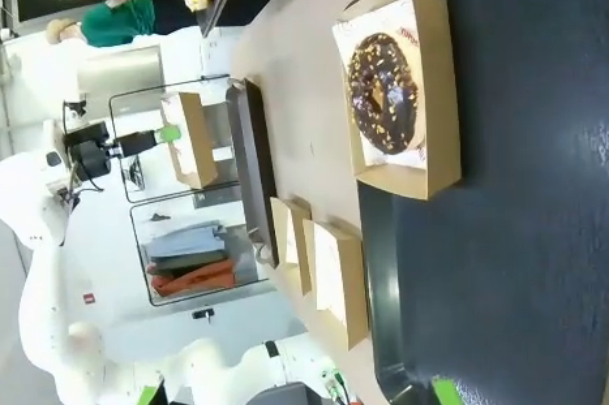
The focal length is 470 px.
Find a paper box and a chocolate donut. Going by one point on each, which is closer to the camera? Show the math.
Paper box: at (191, 153), depth ≈ 65.8 cm
Chocolate donut: at (380, 72), depth ≈ 31.9 cm
Compare the depths: 31.9 < 65.8
Answer: chocolate donut
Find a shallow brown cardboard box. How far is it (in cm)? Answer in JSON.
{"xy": [351, 332], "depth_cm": 55.3}
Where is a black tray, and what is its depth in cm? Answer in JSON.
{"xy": [496, 276], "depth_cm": 29.2}
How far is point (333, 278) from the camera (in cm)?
62.3
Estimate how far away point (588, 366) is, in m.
0.22
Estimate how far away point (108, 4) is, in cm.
233.7
